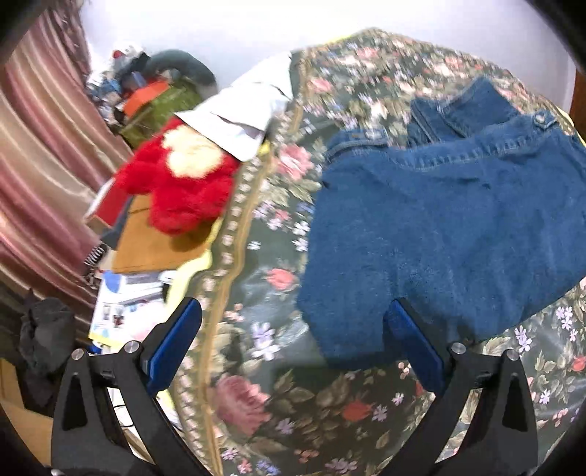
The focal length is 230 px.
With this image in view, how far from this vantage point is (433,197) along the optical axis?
0.554ft

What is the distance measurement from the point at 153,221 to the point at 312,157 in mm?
258

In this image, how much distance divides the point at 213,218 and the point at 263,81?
1.304 ft

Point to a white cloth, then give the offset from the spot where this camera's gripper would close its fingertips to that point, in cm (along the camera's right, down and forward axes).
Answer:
(242, 114), offset (-10.2, -27.9, 26.6)

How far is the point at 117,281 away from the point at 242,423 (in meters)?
0.55

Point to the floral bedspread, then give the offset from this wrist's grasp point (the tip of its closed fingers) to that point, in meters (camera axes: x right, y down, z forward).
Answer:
(293,403), offset (0.000, 0.090, 0.003)

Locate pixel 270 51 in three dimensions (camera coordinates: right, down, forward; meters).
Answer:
(-0.136, -1.115, 1.017)

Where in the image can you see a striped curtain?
[37,165]

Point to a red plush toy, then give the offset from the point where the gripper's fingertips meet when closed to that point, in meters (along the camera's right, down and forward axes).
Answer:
(183, 190), offset (-0.173, -0.106, 0.190)

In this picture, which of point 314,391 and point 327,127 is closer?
point 314,391

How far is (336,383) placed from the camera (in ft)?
0.46

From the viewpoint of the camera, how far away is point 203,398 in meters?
0.14

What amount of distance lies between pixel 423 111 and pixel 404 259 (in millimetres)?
219

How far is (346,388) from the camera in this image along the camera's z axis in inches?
5.47

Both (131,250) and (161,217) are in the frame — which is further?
(131,250)

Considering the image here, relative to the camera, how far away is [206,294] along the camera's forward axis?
18.3 cm

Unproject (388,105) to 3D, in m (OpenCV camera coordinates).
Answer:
(0.145, -0.199, 0.279)

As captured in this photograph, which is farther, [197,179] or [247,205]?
[197,179]

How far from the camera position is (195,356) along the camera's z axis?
15.3cm

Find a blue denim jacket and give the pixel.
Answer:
(440,220)

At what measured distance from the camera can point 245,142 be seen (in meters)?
0.38

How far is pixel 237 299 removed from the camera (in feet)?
0.56
